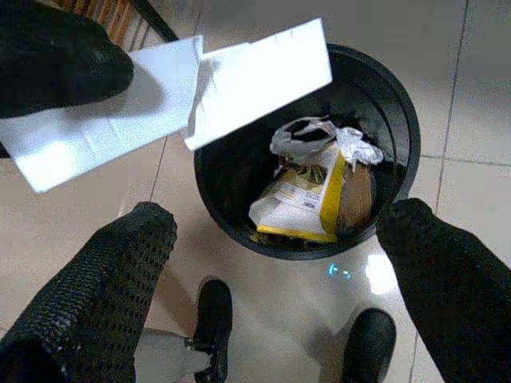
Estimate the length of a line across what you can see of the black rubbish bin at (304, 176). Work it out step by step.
Physical size ≈ 24.6 cm
Opposite edges: (231, 235), (407, 94)
Apparent size = sqrt((407 - 231)^2 + (235 - 94)^2) = 226 px
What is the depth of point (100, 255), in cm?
6.8
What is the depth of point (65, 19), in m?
0.095
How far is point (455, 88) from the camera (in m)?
0.568
